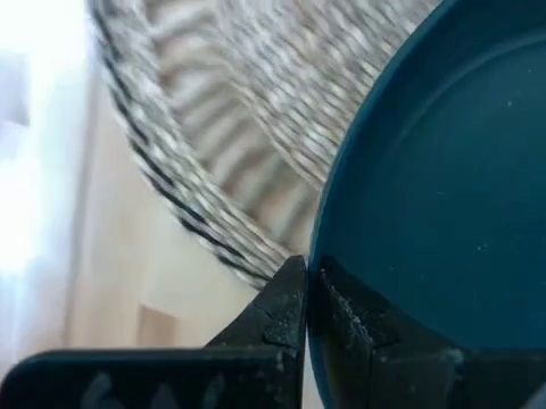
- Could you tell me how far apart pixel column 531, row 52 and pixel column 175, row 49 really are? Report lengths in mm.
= 148
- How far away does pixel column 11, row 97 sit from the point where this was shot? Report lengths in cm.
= 20.8
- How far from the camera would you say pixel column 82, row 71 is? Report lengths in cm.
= 19.6
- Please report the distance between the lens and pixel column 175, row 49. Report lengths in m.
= 0.181
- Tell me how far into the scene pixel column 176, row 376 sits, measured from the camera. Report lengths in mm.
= 35
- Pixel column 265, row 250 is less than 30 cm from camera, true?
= yes
